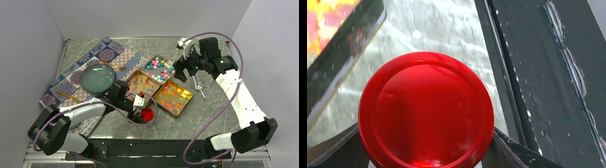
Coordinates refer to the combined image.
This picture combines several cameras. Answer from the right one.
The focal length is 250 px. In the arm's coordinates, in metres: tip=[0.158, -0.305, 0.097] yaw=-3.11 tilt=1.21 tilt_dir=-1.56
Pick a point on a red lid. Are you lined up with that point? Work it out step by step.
Red lid: at (426, 117)
Spot straight below the gripper: (427, 126)
Gap right in the image: about 0.000 m
Gap up in the image: about -0.004 m
Image right, in the arm's axes = (cos(yaw), sin(yaw)) = (cos(-3.11), sin(-3.11)) = (-1.000, -0.032)
Image up, in the arm's axes = (-sin(yaw), cos(yaw)) = (0.032, -1.000)
Move = gap right * image right + gap up * image up = 0.000 * (-1.000, -0.032) + (-0.004) * (0.032, -1.000) = (0.000, 0.004) m
Target = tip + move = (0.158, -0.305) + (0.000, 0.004) = (0.158, -0.301) m
Distance to move = sqrt(0.000^2 + 0.004^2) = 0.004 m
Lined up (within 0.02 m)? 0.004 < 0.02, so yes
